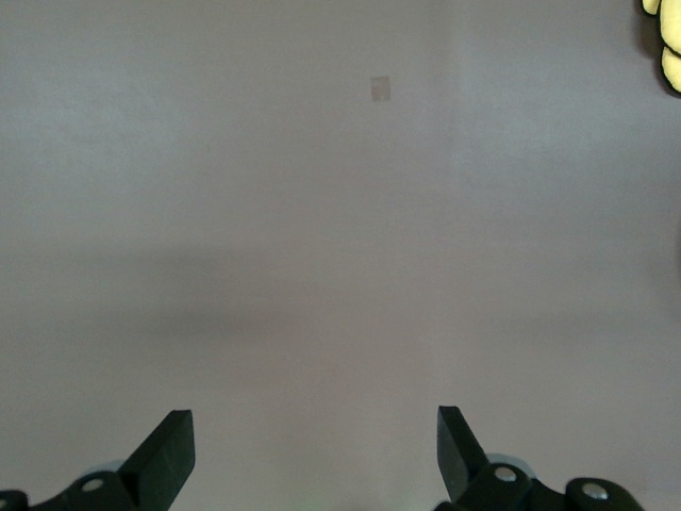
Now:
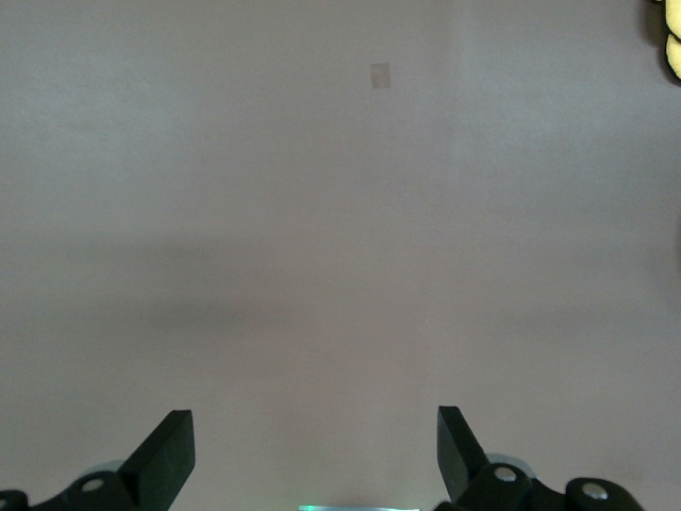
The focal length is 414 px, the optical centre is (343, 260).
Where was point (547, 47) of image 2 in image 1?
[545, 60]
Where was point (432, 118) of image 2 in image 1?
[432, 130]
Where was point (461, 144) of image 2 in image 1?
[461, 155]
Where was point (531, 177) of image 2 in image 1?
[531, 187]
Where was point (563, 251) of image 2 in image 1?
[563, 260]
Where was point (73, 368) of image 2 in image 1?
[77, 379]
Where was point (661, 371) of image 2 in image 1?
[663, 379]
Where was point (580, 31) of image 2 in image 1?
[577, 44]
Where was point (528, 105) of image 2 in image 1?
[526, 117]
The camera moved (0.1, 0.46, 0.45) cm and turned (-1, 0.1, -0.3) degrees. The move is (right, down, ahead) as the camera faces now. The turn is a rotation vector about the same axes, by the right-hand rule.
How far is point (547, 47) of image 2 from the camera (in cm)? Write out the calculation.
Match in image 1: (545, 60)
Lens distortion: small
Without the rotation = (545, 60) rotated by (1, -0.1, 0.3) degrees = (547, 52)
Disparity in y = 52 − 47 = 5 px, too small to triangulate
Estimated depth ≈ 50.4 cm
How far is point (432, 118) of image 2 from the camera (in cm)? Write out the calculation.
Match in image 1: (432, 130)
Lens distortion: small
Without the rotation = (432, 130) rotated by (1, -0.1, 0.3) degrees = (432, 123)
Disparity in y = 123 − 118 = 5 px, too small to triangulate
Estimated depth ≈ 52.0 cm
